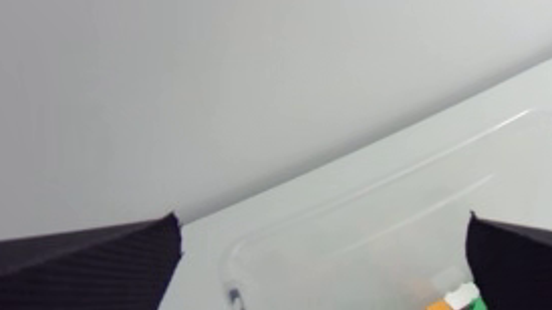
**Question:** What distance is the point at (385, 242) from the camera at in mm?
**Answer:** 324 millimeters.

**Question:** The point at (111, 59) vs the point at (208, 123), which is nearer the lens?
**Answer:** The point at (111, 59).

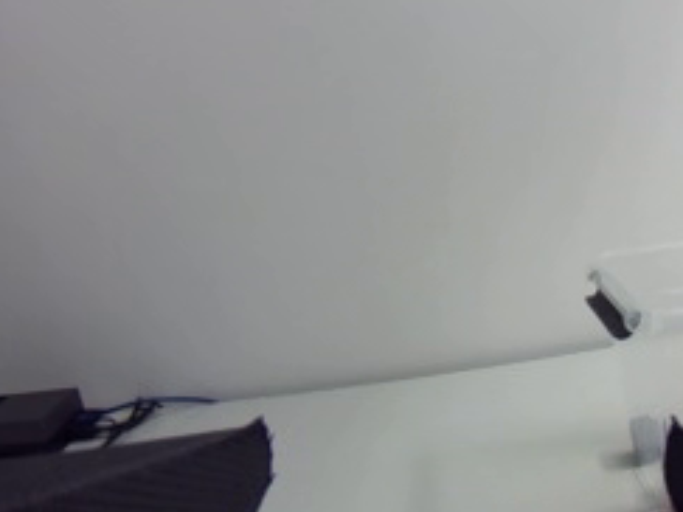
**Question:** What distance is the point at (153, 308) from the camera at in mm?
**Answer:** 853 millimeters.

